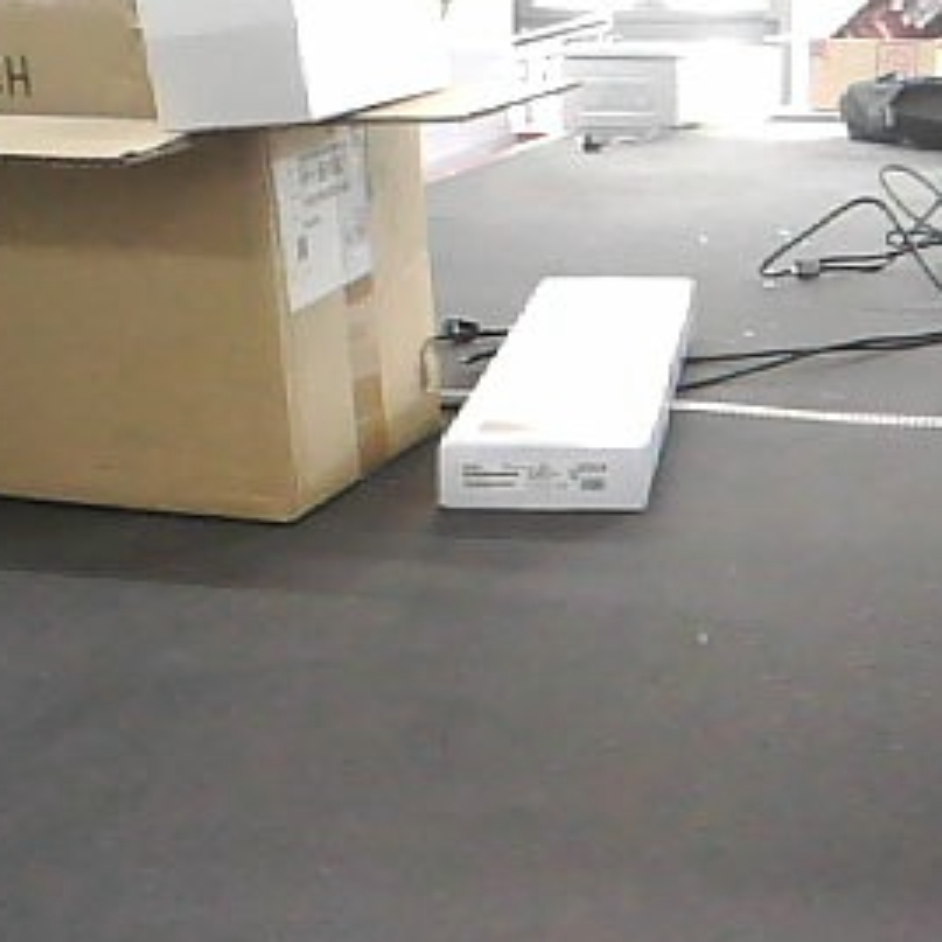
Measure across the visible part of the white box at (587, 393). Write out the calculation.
Physical size: about 14.3 cm
Edges: (471, 393), (670, 393)
Size in the image = 670 - 471 = 199 px
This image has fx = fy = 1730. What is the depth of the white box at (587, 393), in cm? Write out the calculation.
Depth = focal length * physical size / size in the image = 1730 * 14.3 / 199 = 124.3 cm
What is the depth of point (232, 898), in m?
0.69
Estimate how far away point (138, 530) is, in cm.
111.5
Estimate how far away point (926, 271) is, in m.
1.92
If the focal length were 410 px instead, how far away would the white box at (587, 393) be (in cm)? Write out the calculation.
Depth = focal length * physical size / size in the image = 410 * 14.3 / 199 = 29.5 cm
